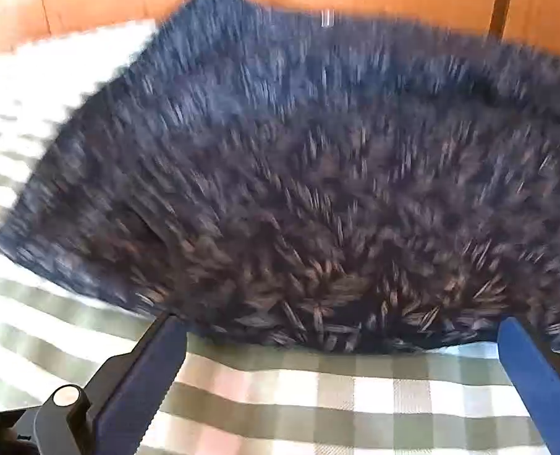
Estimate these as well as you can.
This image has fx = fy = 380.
### Which one is deeper in the image, the green-and-white checked bedcover at x=313, y=446 or the spot at x=503, y=184?
the spot at x=503, y=184

### What is the direct line distance between the green-and-white checked bedcover at x=313, y=446 and the spot at x=492, y=310?
9.8 cm

### Tell me the distance from the viewpoint to the spot at x=62, y=128.
28.0 cm

